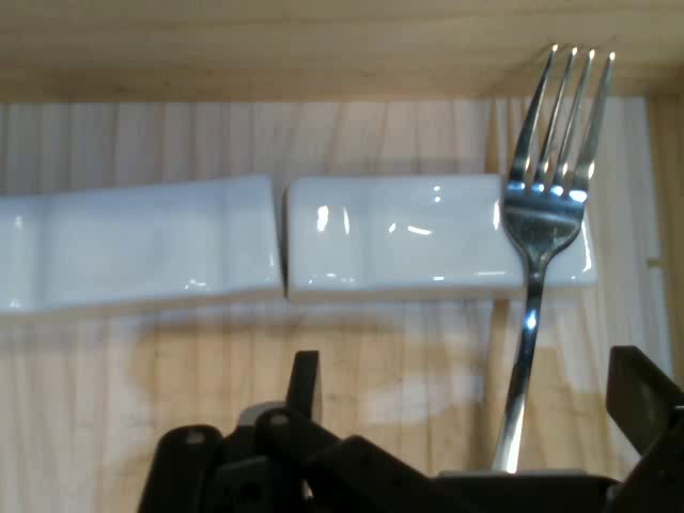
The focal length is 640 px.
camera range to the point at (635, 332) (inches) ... 9
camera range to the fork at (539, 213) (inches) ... 9
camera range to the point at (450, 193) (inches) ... 9
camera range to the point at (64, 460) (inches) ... 9
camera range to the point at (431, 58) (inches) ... 8
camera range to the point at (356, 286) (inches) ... 9
